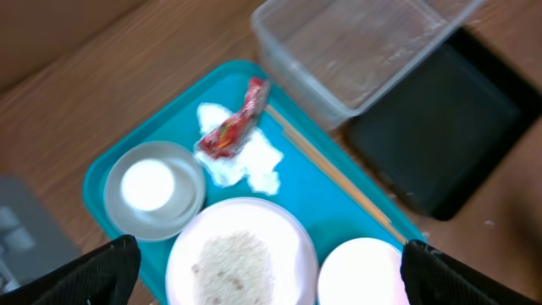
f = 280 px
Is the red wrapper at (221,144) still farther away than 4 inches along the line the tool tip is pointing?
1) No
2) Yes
2
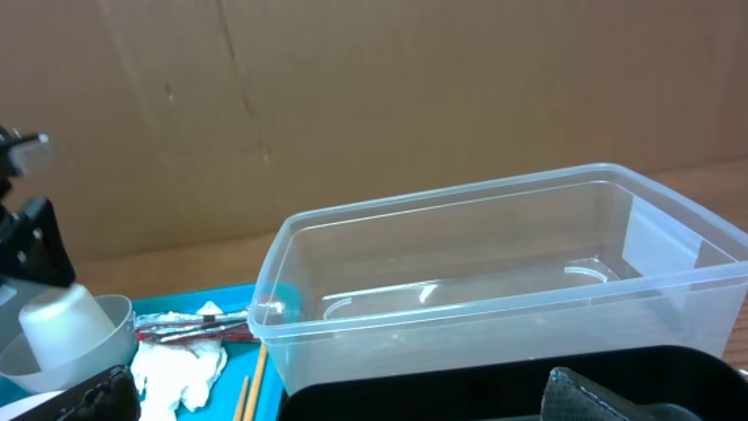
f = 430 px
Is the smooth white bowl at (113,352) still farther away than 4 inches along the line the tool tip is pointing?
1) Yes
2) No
1
